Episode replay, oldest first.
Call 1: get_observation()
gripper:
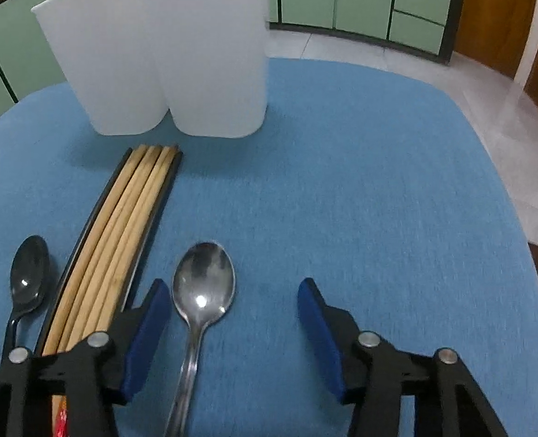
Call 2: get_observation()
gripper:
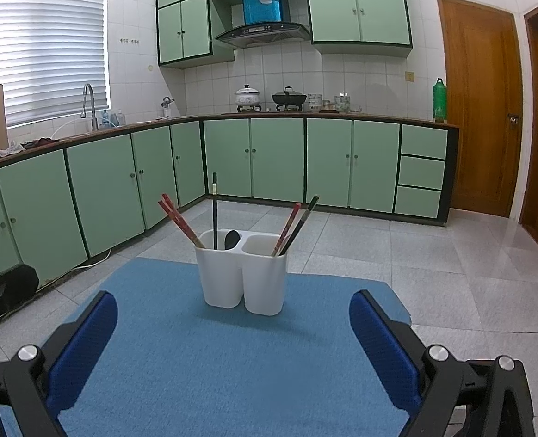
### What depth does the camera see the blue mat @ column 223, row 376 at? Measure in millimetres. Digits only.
343

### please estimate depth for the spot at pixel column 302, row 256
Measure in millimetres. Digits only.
1640

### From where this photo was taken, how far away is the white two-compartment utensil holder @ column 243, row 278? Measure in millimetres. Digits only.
454

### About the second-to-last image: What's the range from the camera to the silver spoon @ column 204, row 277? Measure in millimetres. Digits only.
120

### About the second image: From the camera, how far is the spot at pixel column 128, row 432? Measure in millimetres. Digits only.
237

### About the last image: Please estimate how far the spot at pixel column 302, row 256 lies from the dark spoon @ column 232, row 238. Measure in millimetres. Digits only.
1200

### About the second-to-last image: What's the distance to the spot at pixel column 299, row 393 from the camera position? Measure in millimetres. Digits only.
99

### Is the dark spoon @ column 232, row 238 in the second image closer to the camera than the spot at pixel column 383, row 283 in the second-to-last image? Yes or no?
no

